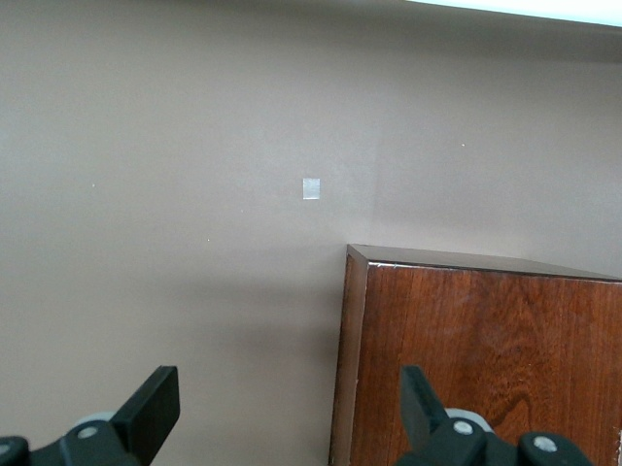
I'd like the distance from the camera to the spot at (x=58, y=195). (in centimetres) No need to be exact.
54cm
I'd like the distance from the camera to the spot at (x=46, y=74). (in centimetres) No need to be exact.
53cm
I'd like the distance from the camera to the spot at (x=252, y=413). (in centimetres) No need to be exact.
56cm
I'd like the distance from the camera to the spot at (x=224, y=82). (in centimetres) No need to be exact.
54cm
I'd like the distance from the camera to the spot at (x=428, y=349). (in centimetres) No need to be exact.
35cm
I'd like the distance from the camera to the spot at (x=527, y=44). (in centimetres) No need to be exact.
54cm
